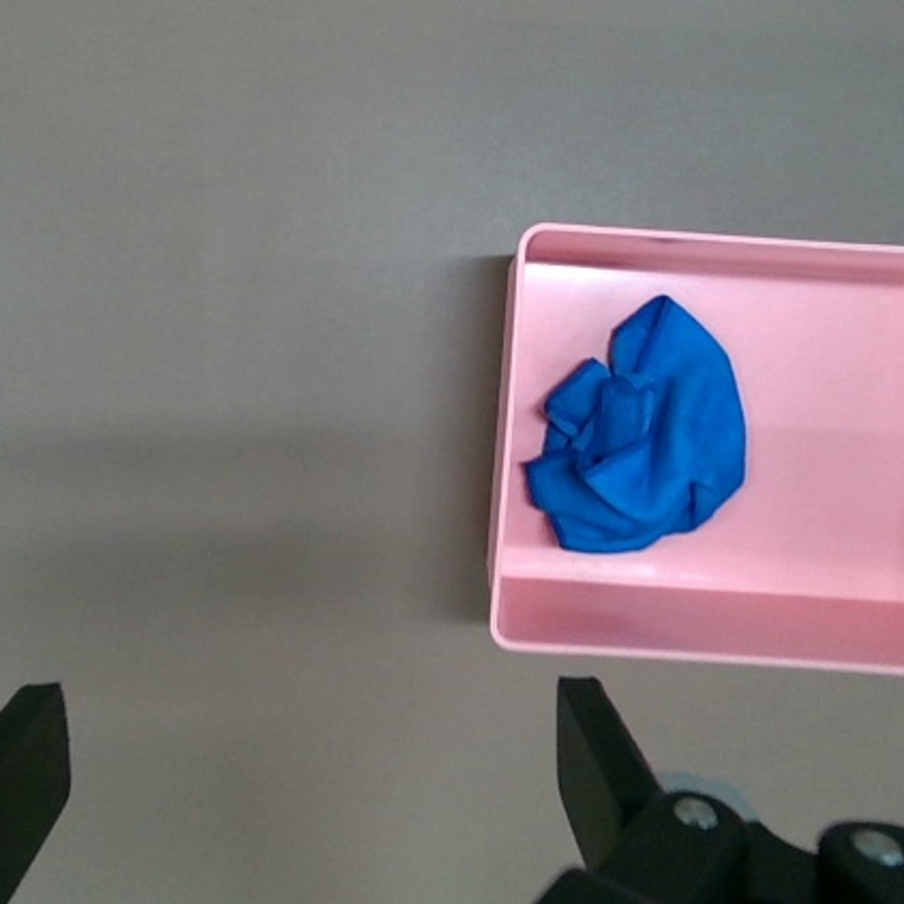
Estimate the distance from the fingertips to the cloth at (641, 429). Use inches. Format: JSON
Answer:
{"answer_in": 16.1}
